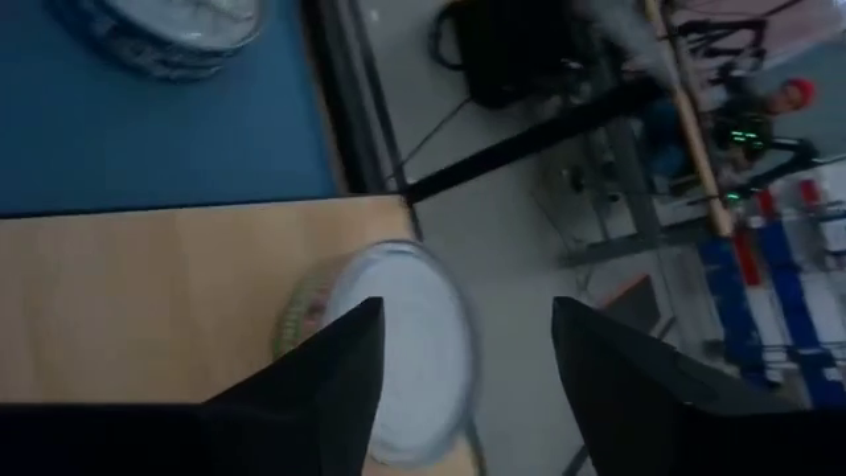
### Along the gripper's pointing direction, would the tin located at (x=395, y=329) lie beyond a 7 cm advance?
no

### How far must I translate sideways so my jaws align with the tin located at (x=395, y=329)? Roughly is fine. Use a full sentence.
The lateral move that lines the hand up with the tin located at (x=395, y=329) is 2 cm to the left.

